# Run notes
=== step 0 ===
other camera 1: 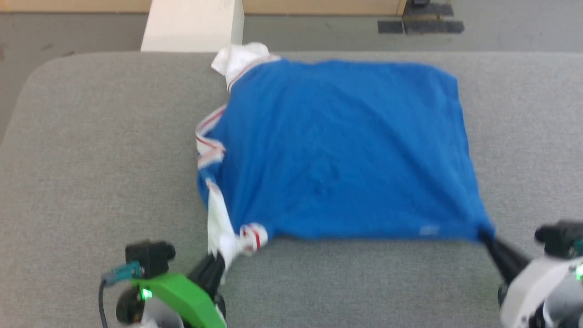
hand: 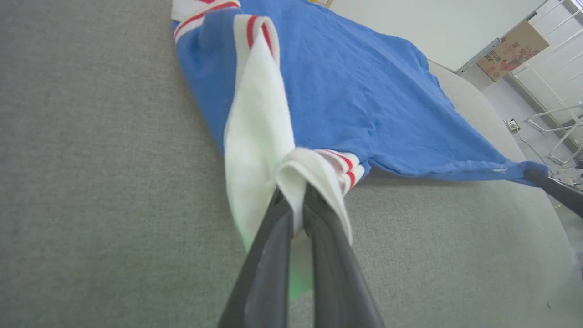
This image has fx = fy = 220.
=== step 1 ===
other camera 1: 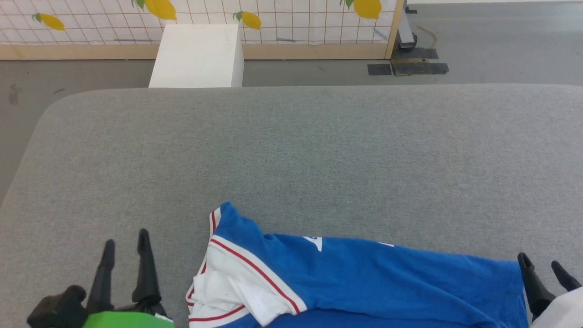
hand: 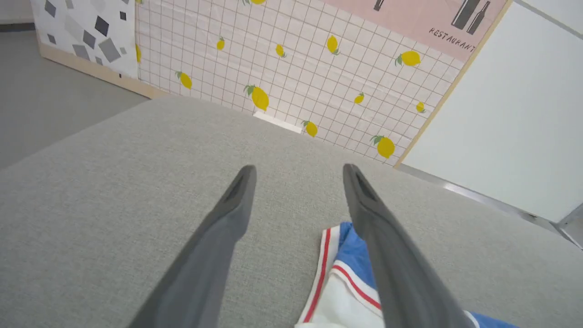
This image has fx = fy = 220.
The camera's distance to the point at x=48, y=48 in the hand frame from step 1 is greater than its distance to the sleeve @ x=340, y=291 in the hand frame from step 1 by 33.3 in.
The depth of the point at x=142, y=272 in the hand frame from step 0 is 4.4 in.
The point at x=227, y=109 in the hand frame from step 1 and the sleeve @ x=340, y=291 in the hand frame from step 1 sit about 15.8 in from each other.
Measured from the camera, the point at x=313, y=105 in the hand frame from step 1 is 37.1 in away.
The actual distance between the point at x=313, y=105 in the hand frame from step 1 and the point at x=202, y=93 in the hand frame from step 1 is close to 19.8 in.
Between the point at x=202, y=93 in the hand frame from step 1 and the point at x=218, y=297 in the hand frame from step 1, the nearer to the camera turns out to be the point at x=218, y=297 in the hand frame from step 1.
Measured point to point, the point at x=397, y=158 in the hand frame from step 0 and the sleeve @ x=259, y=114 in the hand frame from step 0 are 6.9 in apart.
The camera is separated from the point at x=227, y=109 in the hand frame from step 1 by 18.7 in.
